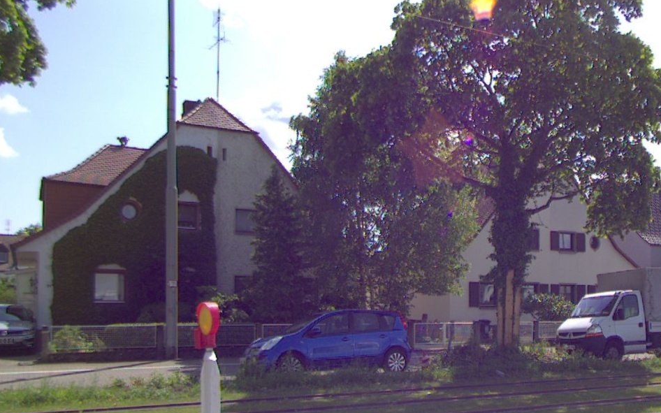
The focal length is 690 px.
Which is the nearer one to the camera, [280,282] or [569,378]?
[569,378]

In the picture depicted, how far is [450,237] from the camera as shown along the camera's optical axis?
24.7 m

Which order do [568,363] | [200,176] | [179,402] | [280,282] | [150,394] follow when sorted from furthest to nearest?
[200,176], [280,282], [568,363], [150,394], [179,402]

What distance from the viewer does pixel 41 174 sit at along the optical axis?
92.8 ft

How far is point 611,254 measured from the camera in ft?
122

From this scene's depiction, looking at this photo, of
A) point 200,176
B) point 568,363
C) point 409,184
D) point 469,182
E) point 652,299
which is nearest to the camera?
point 568,363

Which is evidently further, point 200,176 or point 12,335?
point 200,176

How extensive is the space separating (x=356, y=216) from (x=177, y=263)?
6.97 m

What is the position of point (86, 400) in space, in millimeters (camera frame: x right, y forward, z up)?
(-3813, 11252, -2964)

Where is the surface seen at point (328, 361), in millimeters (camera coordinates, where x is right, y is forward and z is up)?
(-41, 13908, -3021)

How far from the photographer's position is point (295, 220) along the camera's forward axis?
24.2 m

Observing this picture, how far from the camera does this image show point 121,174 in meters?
27.9

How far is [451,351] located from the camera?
54.5ft

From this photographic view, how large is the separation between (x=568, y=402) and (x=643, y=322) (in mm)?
10661

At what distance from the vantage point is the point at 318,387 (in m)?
12.6

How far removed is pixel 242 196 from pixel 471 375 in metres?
17.3

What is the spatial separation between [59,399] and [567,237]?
1193 inches

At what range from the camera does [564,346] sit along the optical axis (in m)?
18.5

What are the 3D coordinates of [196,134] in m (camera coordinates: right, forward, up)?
(-5.24, 29.16, 2.71)

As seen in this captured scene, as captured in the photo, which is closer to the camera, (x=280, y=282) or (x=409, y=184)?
(x=409, y=184)

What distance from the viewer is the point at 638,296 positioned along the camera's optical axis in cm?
1952

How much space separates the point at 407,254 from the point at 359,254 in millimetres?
1733

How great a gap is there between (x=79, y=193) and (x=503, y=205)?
18.0 meters
